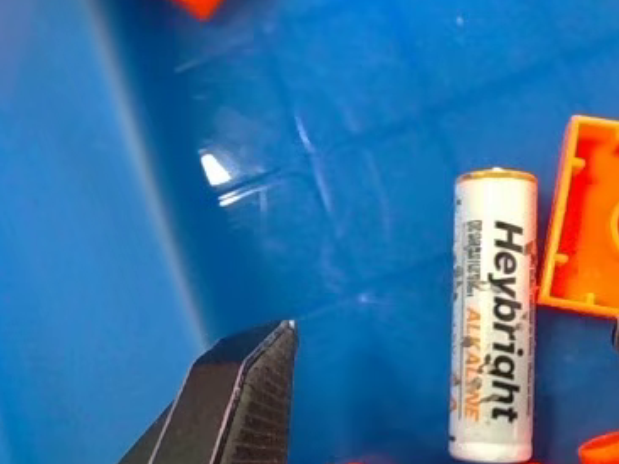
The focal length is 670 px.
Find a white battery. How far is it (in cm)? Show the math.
Location: (491, 420)
Opposite edges: (491, 463), (496, 168)
Size in pixels = sqrt((496 - 491)**2 + (463 - 168)**2) = 295 px
Physical size ~ 5.0 cm
Distance from the camera = focal length * physical size / size in pixels = 670 * 5.0 / 295 = 11.4 cm
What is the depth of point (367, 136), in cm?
13.3
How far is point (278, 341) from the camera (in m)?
0.09
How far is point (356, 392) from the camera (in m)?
0.13
